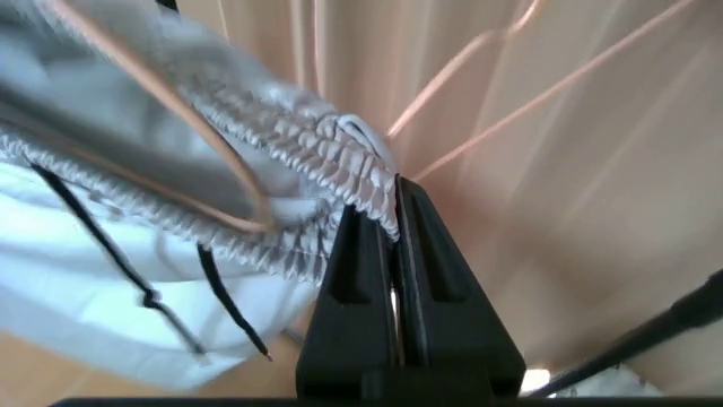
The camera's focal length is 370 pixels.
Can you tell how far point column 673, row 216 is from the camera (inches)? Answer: 18.2 inches
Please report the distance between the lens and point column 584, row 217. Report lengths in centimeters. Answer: 53.1 centimeters
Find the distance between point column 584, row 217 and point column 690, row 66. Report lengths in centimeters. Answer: 24.6 centimeters
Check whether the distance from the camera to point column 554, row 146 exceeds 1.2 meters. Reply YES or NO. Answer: NO
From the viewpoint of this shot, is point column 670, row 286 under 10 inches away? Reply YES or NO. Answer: NO
